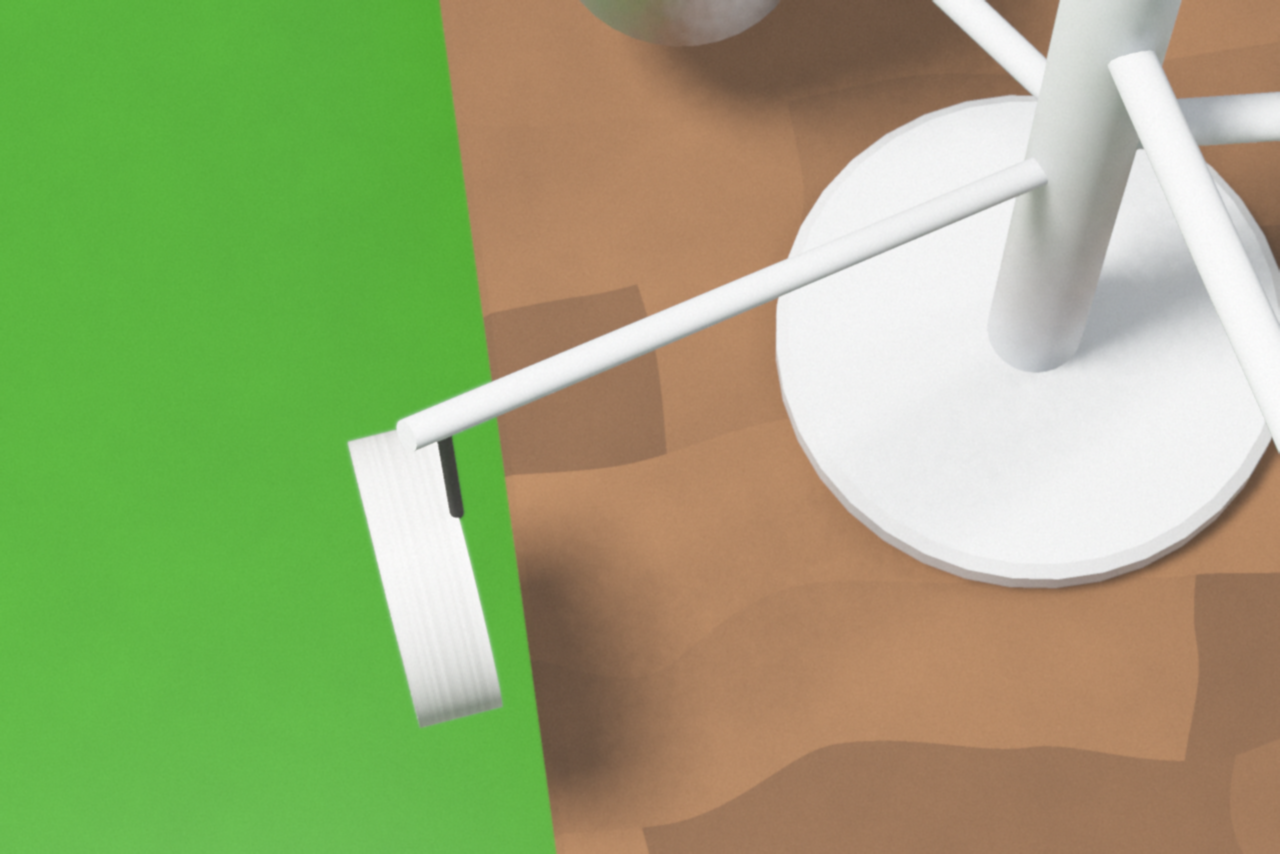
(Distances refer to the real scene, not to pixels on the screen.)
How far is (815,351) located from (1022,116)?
0.274 feet

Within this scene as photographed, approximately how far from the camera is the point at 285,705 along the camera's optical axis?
174.3cm

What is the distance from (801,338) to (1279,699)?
149 mm

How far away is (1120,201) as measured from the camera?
0.894 m

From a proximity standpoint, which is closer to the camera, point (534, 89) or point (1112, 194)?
point (1112, 194)

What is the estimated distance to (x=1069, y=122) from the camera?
33.10 inches

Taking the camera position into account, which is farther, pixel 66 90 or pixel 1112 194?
pixel 66 90

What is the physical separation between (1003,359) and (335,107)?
2.915ft

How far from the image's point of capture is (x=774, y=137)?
1023 millimetres

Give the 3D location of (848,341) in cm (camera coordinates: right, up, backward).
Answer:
(5.2, 2.2, -99.0)

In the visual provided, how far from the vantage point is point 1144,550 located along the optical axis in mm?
974

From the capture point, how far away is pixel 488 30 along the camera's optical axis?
3.390 ft

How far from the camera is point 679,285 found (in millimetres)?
1010

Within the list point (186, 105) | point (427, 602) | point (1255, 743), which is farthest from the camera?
point (186, 105)

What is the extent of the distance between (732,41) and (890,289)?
0.086 meters

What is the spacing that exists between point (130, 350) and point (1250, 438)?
2.961 feet

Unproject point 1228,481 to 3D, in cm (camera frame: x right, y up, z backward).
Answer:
(14.6, -1.4, -97.8)

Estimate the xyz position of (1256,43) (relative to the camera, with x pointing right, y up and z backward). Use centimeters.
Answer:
(16.2, 10.0, -103.1)

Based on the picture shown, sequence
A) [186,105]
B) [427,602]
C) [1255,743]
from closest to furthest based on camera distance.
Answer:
[427,602] → [1255,743] → [186,105]

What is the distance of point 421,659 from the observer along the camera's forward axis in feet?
2.798

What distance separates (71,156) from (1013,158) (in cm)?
89.9

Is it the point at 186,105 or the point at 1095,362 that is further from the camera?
the point at 186,105

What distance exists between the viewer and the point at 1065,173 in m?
0.865
